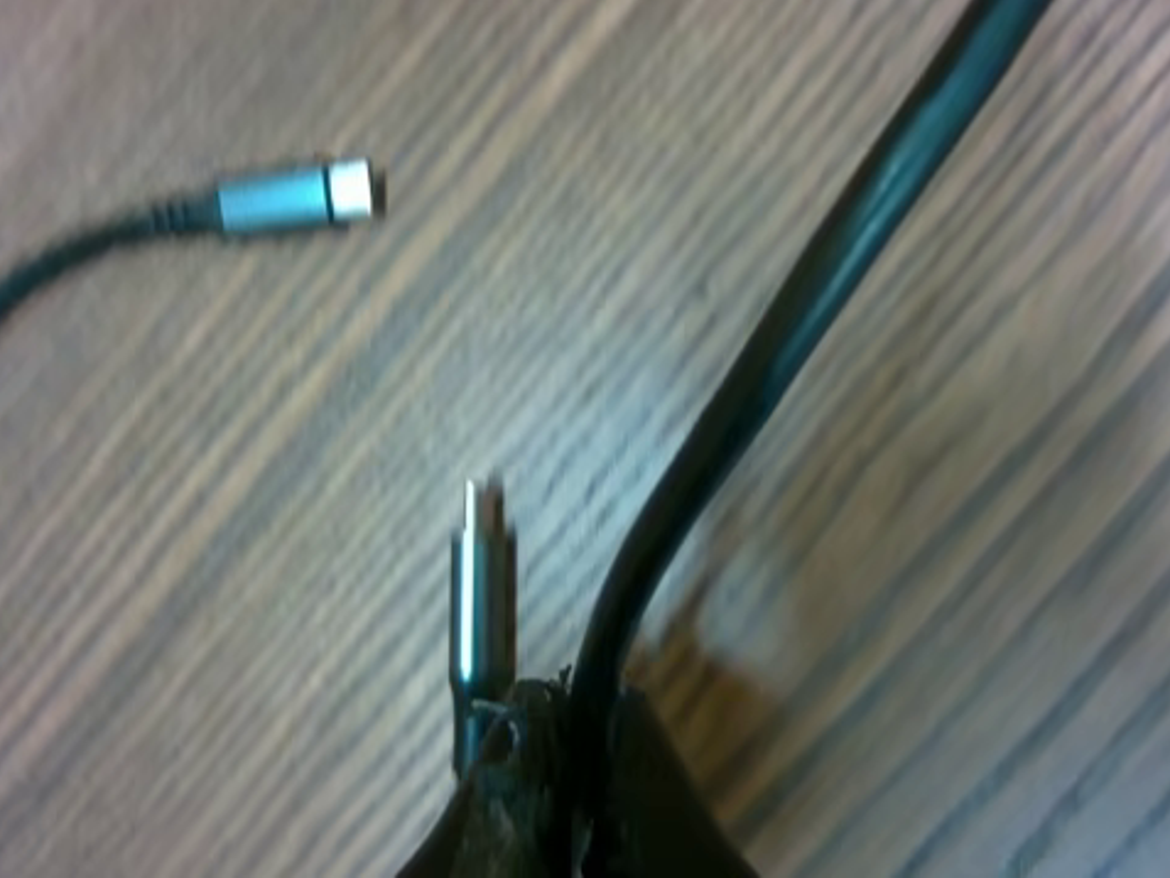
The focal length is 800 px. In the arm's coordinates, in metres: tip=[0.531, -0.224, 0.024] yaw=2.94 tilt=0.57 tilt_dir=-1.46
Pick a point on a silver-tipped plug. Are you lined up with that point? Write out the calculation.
Silver-tipped plug: pixel (484, 594)
Where the gripper would land: (632, 681)
Gap right in the image ≈ -0.023 m
Gap up in the image ≈ 0.013 m
Image right, in the arm's axes = (cos(yaw), sin(yaw)) = (cos(2.94), sin(2.94)) = (-0.980, 0.200)
Image up, in the arm's axes = (-sin(yaw), cos(yaw)) = (-0.200, -0.980)
Move = gap right × image right + gap up × image up = -0.023 × (-0.980, 0.200) + 0.013 × (-0.200, -0.980) = (0.020, -0.017) m
Goal = tip + move = (0.531, -0.224) + (0.020, -0.017) = (0.551, -0.241) m
Distance to move = √(0.020² + (-0.017)²) = 0.026 m
Lined up (within 0.02 m)? 0.026 ≥ 0.02, so no
